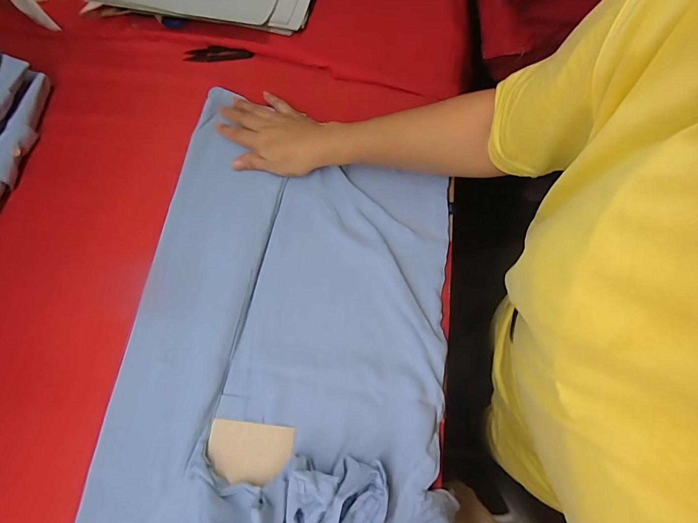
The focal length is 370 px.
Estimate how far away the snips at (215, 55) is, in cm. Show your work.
Endpoints: (184, 58), (254, 53)
Physical size ≈ 10.2 cm
Size in the image = √((254 − 184)² + (58 − 53)²) = 70 px
Depth = focal length × physical size ÷ size in the image = 370 × 10.2 ÷ 70 = 53.9 cm
